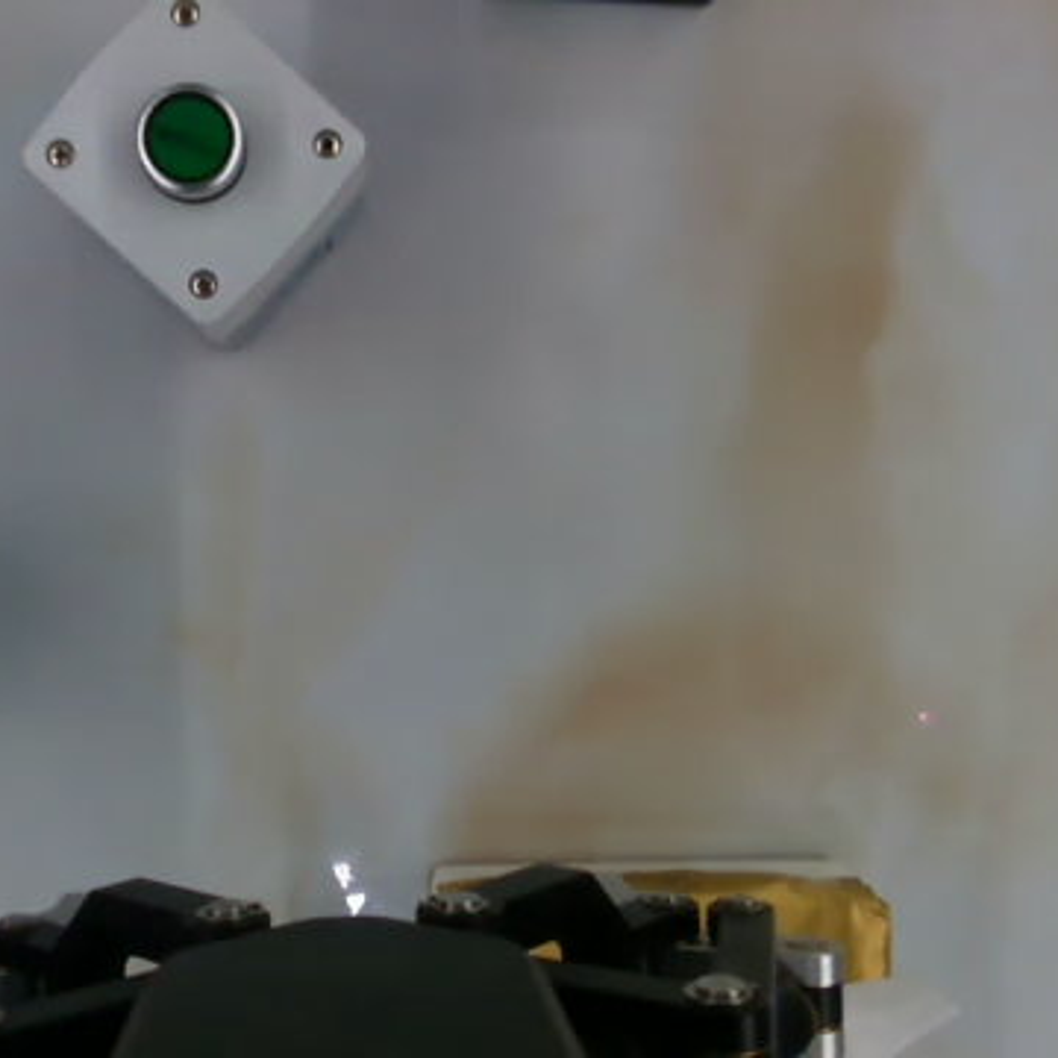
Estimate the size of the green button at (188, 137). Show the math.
Actual size ≈ 2.4 cm
Opposite edges: (151, 119), (230, 159)
Size in the image = √((230 - 151)² + (159 - 119)²) = 89 px
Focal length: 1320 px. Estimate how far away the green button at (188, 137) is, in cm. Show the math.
Depth = focal length · actual size / size in the image = 1320 · 2.4 / 89 = 35.6 cm
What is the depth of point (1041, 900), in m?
0.452
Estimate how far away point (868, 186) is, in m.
0.447
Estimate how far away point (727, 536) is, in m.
0.448
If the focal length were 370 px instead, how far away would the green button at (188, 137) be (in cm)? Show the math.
Depth = focal length · actual size / size in the image = 370 · 2.4 / 89 = 10.0 cm
